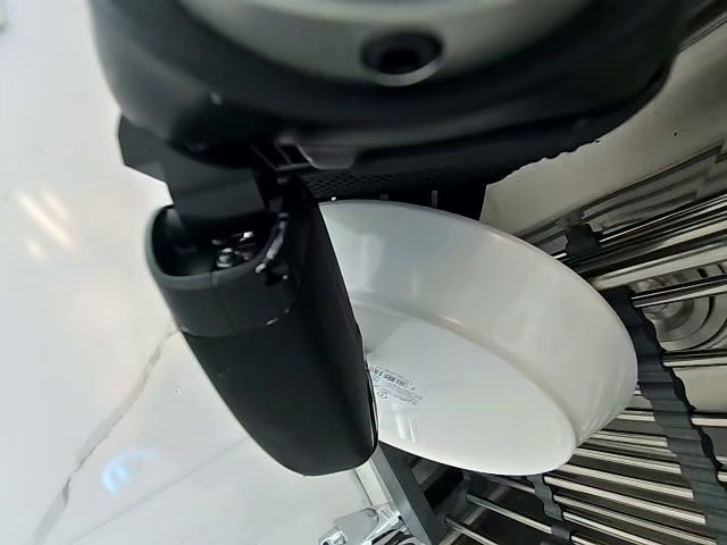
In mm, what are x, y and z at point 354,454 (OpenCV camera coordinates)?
(-2, 38, 75)

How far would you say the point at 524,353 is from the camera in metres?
0.113

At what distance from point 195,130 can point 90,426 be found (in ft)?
1.347

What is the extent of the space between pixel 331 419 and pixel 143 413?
377mm

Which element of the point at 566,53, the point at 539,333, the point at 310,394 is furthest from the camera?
the point at 539,333

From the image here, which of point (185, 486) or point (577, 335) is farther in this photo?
point (185, 486)

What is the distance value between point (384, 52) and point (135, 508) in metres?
0.446

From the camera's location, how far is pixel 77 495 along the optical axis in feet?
1.043

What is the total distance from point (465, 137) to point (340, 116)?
0.76 inches

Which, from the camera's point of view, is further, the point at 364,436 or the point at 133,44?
the point at 364,436

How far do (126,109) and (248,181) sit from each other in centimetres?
1.8

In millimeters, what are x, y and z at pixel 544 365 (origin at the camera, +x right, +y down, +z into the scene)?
(62, 27, 114)

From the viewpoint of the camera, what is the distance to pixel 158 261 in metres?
0.052

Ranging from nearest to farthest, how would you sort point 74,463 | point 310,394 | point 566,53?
point 566,53, point 310,394, point 74,463

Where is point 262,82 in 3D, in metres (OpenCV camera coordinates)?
(-0.012, -0.025, 0.041)

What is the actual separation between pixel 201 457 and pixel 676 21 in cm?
44.7

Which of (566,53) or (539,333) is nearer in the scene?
(566,53)

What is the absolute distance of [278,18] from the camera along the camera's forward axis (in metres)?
0.037

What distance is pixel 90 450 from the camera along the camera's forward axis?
0.330 metres

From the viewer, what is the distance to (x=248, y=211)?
5.2 centimetres

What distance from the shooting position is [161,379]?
367 mm

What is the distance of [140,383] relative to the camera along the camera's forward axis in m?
0.359

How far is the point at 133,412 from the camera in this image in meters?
0.351
